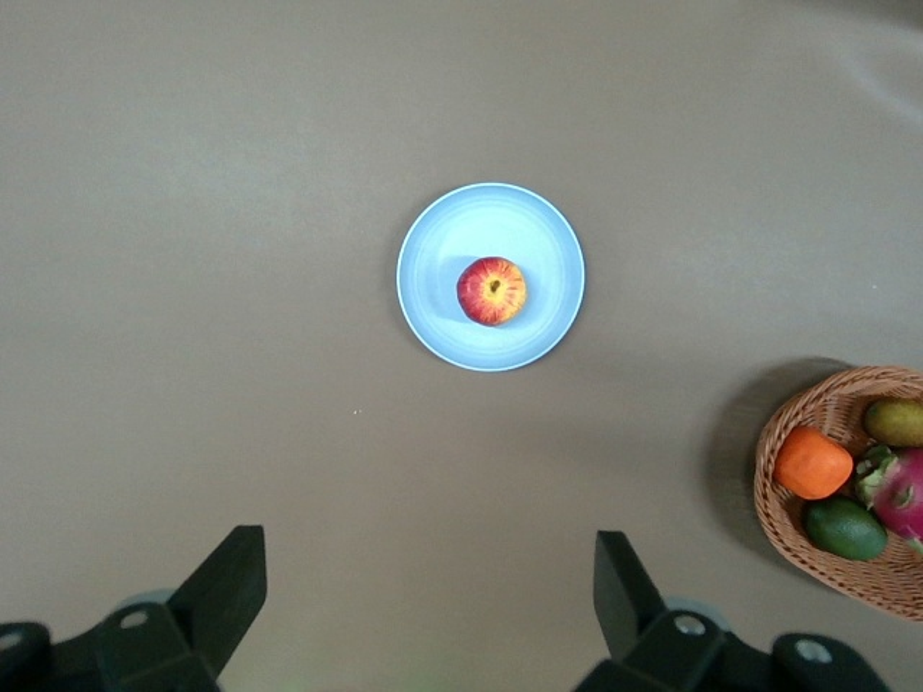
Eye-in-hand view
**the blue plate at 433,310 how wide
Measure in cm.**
19.9 cm

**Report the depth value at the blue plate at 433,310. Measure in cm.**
61.4 cm

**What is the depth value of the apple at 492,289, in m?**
0.553 m

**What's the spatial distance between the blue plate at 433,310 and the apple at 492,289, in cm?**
8.8 cm

